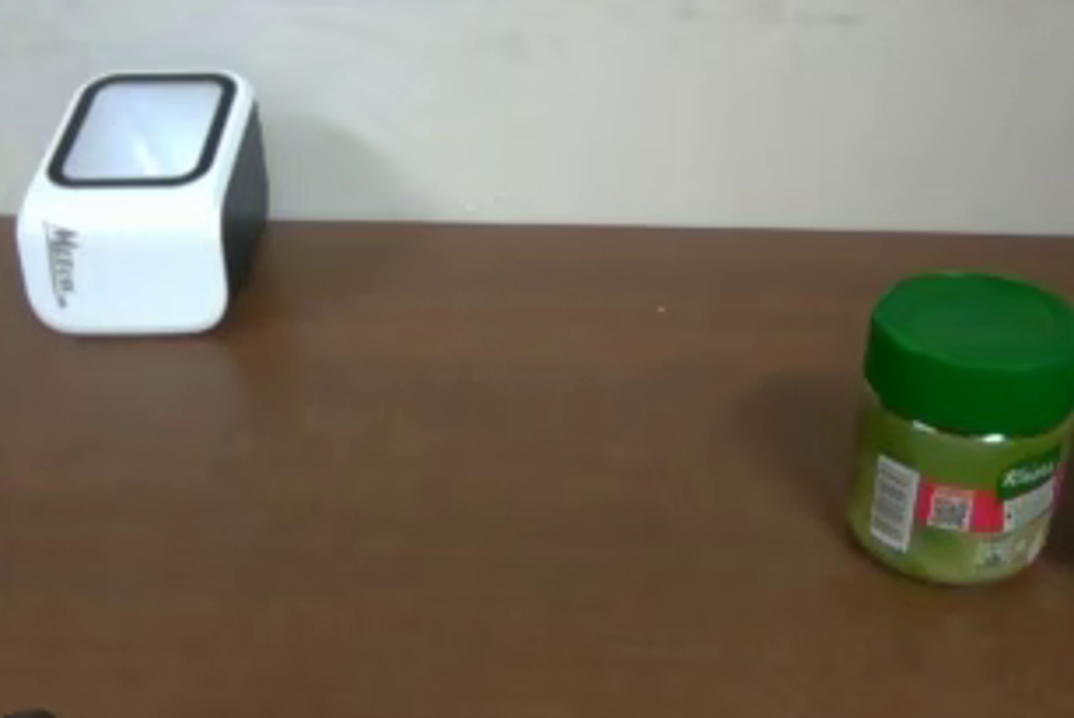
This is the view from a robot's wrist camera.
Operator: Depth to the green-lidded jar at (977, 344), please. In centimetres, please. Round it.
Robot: 33
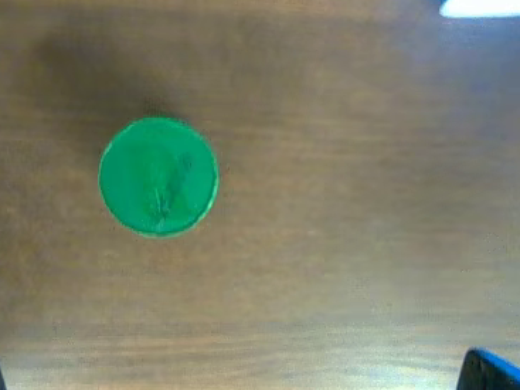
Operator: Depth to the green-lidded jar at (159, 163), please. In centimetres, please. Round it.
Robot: 26
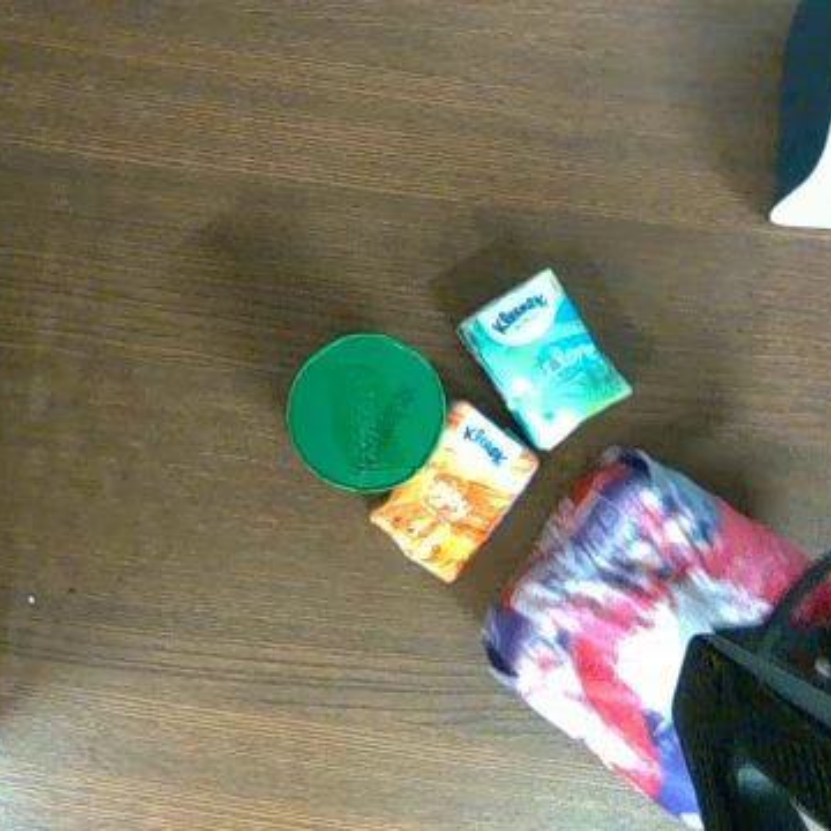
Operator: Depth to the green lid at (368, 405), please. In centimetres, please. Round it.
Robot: 31
